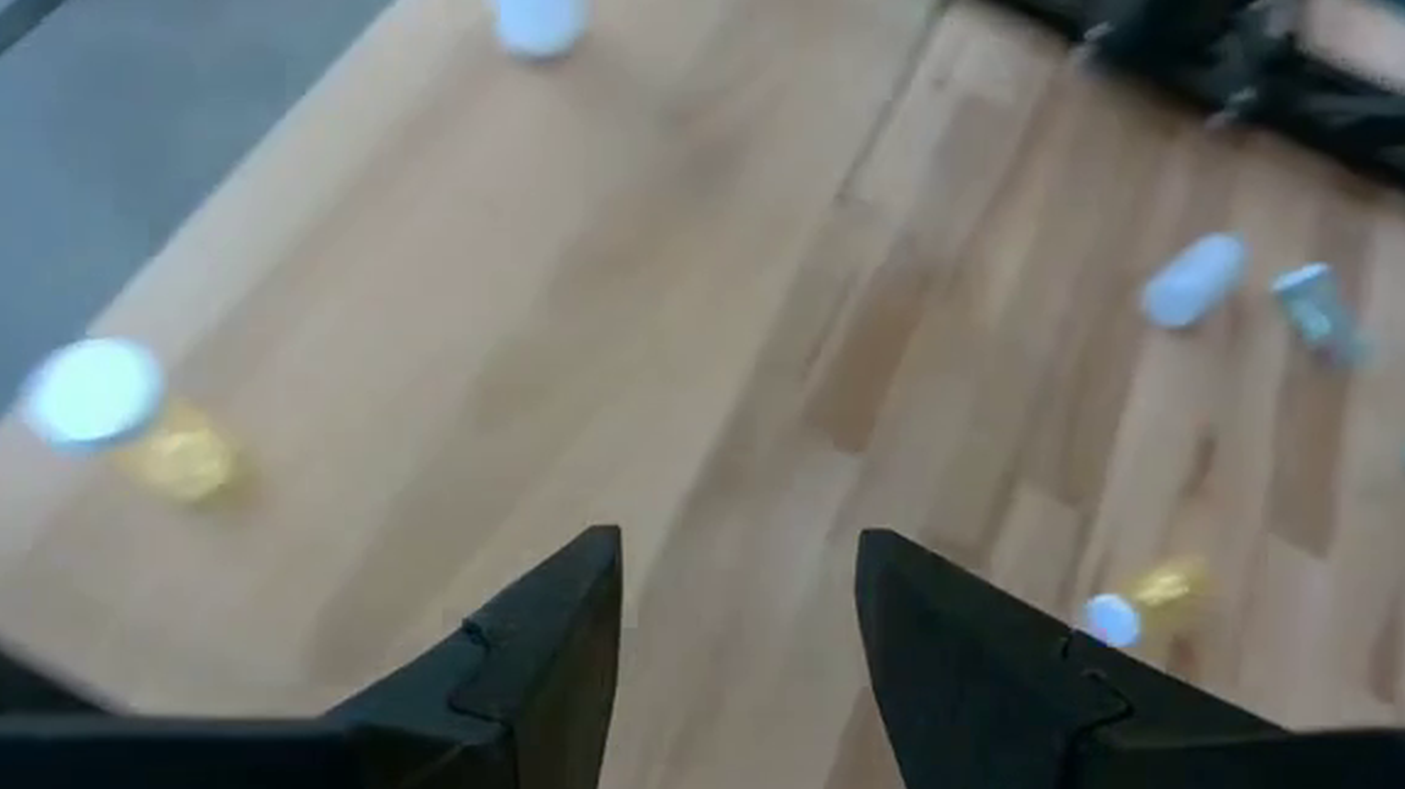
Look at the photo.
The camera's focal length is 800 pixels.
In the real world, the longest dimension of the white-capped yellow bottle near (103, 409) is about 60 mm.
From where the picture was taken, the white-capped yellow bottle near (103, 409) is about 181 mm away.
